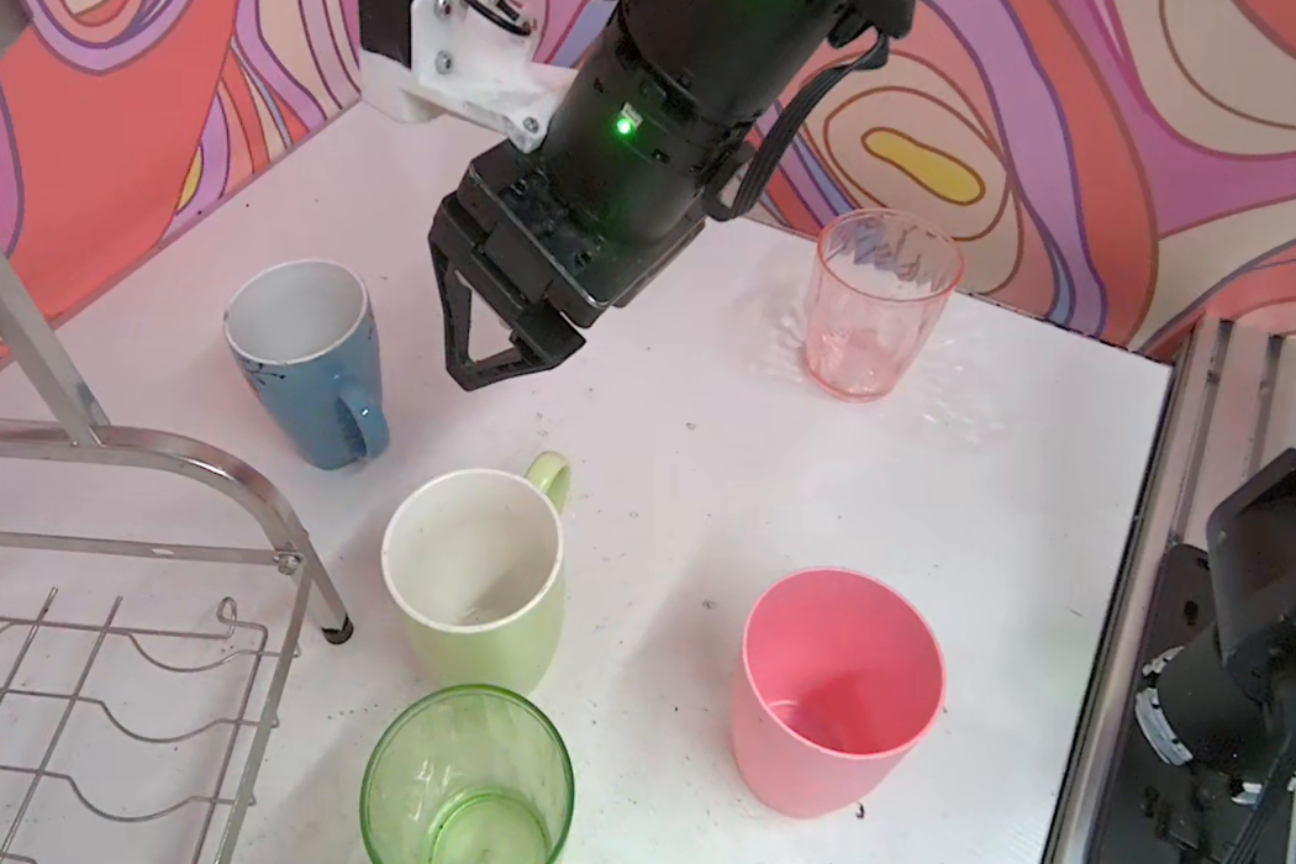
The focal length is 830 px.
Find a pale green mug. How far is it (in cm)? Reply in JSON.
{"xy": [475, 528], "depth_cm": 42.1}
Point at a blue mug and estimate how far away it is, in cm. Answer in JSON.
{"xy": [310, 306], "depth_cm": 50.9}
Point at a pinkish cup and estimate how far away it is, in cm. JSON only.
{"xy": [846, 677], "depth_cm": 39.4}
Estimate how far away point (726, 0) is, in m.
0.226
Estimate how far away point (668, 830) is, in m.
0.397
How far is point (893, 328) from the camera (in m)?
0.486
